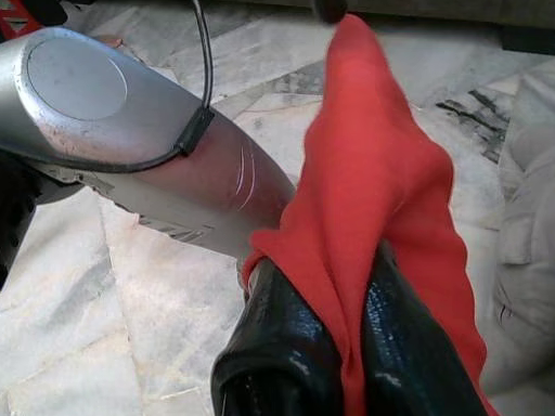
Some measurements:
Operator: Which is nearer to the camera, would you say: the point near (379, 224) or point (529, 209)?
Robot: the point near (379, 224)
Operator: Which of these is closer to the viewer: point (242, 75) or point (206, 317)?
Robot: point (206, 317)
Operator: What is the depth value of point (17, 163), in cm?
Robot: approx. 23 cm
Operator: Ranking point (110, 56) and point (554, 93) by distance from the camera, which comes out farther?
Robot: point (554, 93)
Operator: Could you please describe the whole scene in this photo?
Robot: A gripper with shiny black fingers reaches in from the bottom of the view, with a piece of bright red fabric at its fingers. To the left is a silver, rounded piece of equipment with a black cable running along it, and pale fabric is visible at the right edge. The floor below is made of light, marble-like stone with irregular patterns.
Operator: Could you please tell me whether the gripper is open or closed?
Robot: The gripper looks mostly closed, with red fabric between its fingers.
